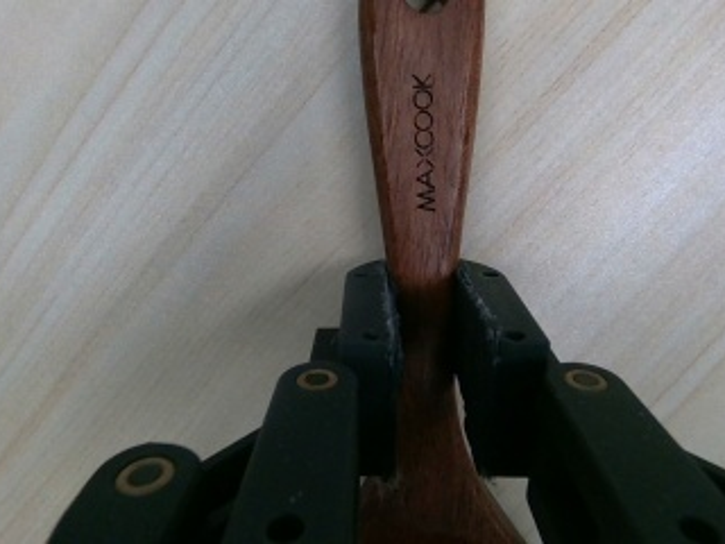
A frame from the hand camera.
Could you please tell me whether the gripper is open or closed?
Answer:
The gripper is closed around a brown wooden handle.
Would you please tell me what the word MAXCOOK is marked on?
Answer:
The word MAXCOOK is on the brown wooden handle.
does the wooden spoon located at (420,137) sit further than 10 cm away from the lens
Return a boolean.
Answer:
false
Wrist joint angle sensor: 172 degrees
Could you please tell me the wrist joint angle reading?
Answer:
172 degrees
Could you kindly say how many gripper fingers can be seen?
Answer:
Two gripper fingers can be seen.
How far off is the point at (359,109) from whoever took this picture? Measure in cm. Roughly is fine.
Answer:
11 cm
